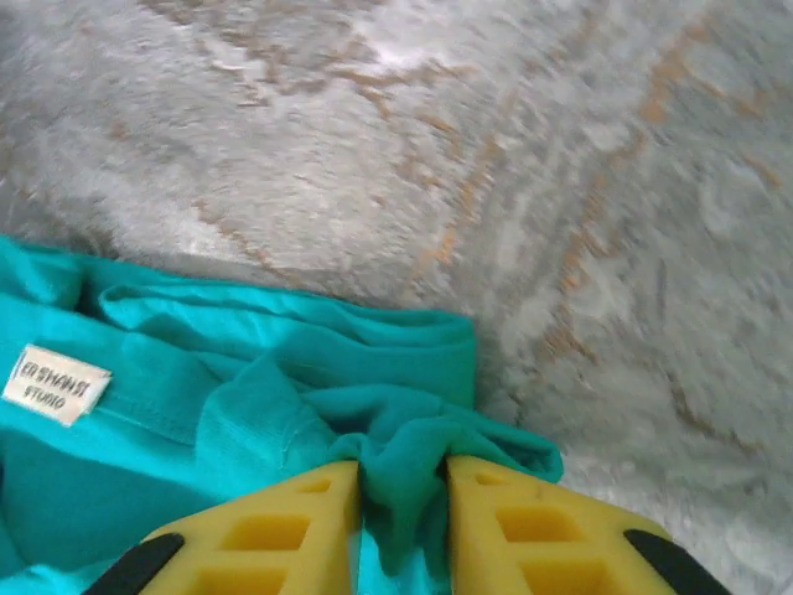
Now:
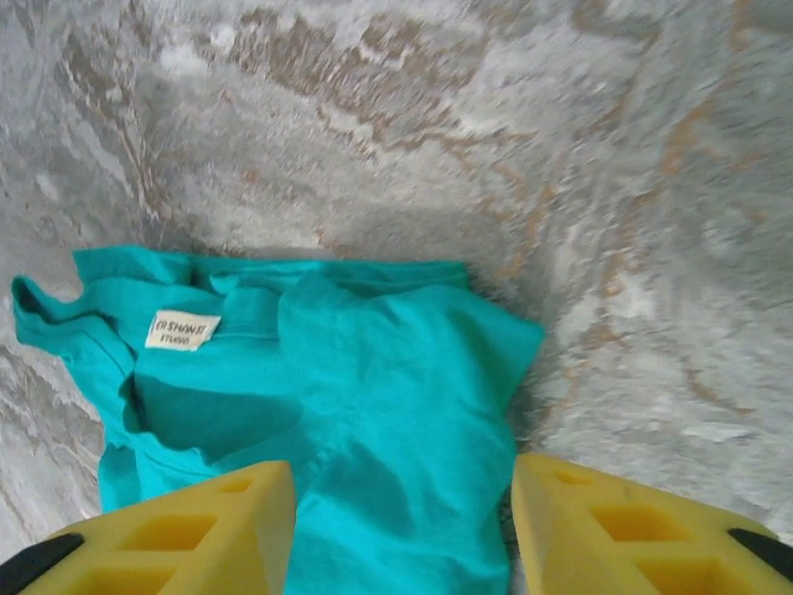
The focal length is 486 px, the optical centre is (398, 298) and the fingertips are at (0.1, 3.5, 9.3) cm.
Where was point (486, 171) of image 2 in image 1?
[409, 120]
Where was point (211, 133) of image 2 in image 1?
[67, 75]
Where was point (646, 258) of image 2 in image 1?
[620, 238]
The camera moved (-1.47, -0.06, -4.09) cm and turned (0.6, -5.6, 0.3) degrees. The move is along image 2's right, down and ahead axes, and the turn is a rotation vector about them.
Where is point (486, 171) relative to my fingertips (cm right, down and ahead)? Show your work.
Same point in image 1: (409, 120)
Lens distortion: small
With the camera's turn undone = (409, 120) rotated by (-0.6, 5.6, -0.3) degrees = (456, 124)
Parallax in y = 124 - 171 = -47 px
Pixels from centre = 124 - 298 = -174 px
Depth = (focal length * move down - pixels from centre * move ahead) / parallax = (486 * (-0.06) - (-174) * (-4.09)) / (-47) = (-29.16 - 711.66) / (-47) = -740.82 / (-47) = 15.8 cm
Right of the camera = (x - centre x) * depth / focal length = (486 - 398) * 15.8 / 486 = 2.9 cm
Down from the camera = (y - centre y) * depth / focal length = (171 - 298) * 15.8 / 486 = -4.1 cm
Offset = (right, down, depth) - fingertips = (2.9, -4.1, 15.8) - (0.1, 3.5, 9.3) = (2.8, -7.6, 6.5) cm
Would the fingertips close on that exact spot? no
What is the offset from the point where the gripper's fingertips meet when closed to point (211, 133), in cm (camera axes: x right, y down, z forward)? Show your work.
Same point in image 1: (67, 75)
Lens distortion: small
With the camera's turn undone = (67, 75) rotated by (-0.6, 5.6, -0.3) degrees = (133, 95)
Parallax in x = 133 - 211 = -78 px
Pixels from centre = 133 - 398 = -265 px
Depth = (focal length * move right - pixels from centre * move ahead) / parallax = (486 * (-1.47) - (-265) * (-4.09)) / (-78) = (-714.42 - 1083.85) / (-78) = -1798.27 / (-78) = 23.1 cm
Right of the camera = (x - centre x) * depth / focal length = (211 - 398) * 23.1 / 486 = -8.9 cm
Down from the camera = (y - centre y) * depth / focal length = (133 - 298) * 23.1 / 486 = -7.8 cm
Offset = (right, down, depth) - fingertips = (-8.9, -7.8, 23.1) - (0.1, 3.5, 9.3) = (-9.0, -11.3, 13.8) cm
Would the fingertips close on that exact spot? no
